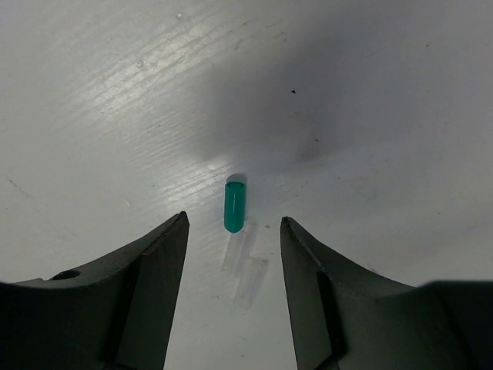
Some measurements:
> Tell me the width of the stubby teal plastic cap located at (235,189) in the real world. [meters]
0.013 m or so.
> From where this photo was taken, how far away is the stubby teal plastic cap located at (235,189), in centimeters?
I'd say 17.9 cm.
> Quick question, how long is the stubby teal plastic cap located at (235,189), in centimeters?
Approximately 3.2 cm.
